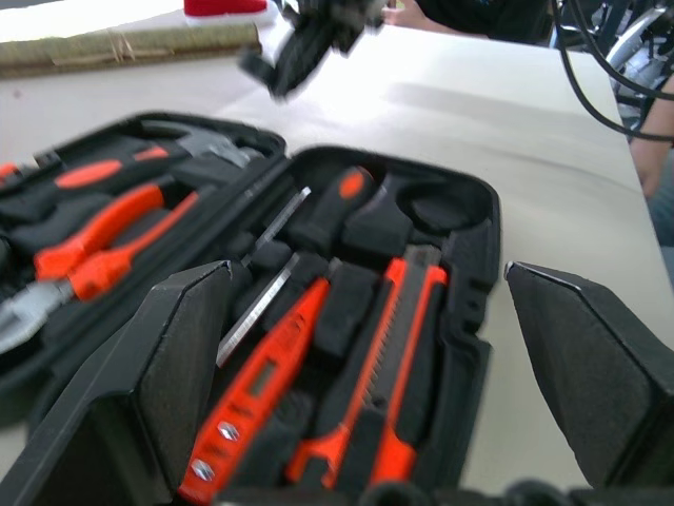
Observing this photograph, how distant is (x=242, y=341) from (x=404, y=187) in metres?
0.152

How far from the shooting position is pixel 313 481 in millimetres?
134

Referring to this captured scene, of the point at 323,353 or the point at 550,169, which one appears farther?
the point at 550,169

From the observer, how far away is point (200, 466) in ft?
0.441

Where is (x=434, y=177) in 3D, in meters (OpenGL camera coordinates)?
(0.066, 0.053, -0.284)

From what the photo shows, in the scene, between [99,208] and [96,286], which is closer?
[96,286]

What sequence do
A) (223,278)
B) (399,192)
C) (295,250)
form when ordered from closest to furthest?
1. (223,278)
2. (295,250)
3. (399,192)

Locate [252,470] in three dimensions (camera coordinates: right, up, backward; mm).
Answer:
(-28, -69, -135)

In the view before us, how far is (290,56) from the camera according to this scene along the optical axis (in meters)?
0.326

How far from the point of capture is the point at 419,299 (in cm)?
19.7

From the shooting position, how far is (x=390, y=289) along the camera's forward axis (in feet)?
0.662

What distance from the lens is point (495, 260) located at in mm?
212

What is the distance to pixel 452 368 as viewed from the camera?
0.166 metres

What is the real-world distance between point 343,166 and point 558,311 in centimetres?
23.4

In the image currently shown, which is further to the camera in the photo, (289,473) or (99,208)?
(99,208)

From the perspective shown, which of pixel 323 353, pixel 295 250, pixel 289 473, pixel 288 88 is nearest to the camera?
pixel 289 473

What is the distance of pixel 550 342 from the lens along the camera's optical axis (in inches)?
3.27

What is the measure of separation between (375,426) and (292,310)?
6.4cm

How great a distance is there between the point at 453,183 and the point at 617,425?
23.1 cm

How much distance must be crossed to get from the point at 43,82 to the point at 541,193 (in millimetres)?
529

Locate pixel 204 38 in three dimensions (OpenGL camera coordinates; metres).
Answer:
(-0.177, 0.290, -0.551)

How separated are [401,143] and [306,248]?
184mm

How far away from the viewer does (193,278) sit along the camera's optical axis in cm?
8.3
